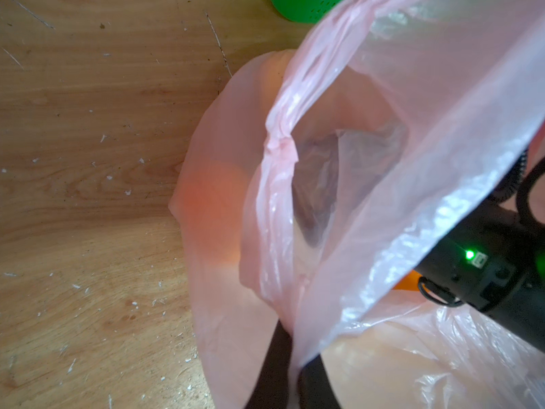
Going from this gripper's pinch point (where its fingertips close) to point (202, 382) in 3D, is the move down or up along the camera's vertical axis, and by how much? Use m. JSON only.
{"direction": "down", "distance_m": 0.097}

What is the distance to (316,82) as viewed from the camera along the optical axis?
2.98 inches

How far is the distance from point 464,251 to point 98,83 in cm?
29.2

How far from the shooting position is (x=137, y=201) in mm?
208

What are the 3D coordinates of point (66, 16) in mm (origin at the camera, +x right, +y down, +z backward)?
(-174, -149, -205)

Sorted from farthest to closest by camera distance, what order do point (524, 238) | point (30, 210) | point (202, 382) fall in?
point (202, 382) > point (30, 210) > point (524, 238)

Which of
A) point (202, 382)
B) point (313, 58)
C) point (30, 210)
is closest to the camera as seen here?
point (313, 58)

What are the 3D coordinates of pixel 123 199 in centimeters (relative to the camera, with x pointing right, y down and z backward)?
(-12.4, -0.4, -20.6)

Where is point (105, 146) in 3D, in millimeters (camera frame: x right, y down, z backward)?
(-140, -47, -205)

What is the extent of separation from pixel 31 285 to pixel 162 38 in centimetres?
21.9

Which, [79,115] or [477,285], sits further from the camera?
[79,115]

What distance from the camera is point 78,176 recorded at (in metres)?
0.20

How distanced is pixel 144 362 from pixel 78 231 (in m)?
0.11

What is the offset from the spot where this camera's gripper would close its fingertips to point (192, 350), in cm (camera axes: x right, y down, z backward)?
(-7.6, 7.1, -11.5)

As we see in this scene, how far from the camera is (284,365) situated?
69 mm

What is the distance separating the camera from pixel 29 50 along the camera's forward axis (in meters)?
0.20

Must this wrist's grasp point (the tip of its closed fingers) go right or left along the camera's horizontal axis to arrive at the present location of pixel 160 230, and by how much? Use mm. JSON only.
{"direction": "left", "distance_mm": 104}

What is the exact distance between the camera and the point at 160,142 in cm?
21.7

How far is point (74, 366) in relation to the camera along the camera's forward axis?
18.8 cm

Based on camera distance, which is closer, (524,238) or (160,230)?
(524,238)

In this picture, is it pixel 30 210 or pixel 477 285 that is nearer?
pixel 477 285

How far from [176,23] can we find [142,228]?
188 mm

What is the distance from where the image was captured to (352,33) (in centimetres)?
7.3

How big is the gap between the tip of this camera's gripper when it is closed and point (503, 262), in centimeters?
10.7

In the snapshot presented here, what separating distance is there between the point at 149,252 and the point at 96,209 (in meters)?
0.05

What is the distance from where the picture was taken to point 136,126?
21.3 cm

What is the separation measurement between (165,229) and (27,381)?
127mm
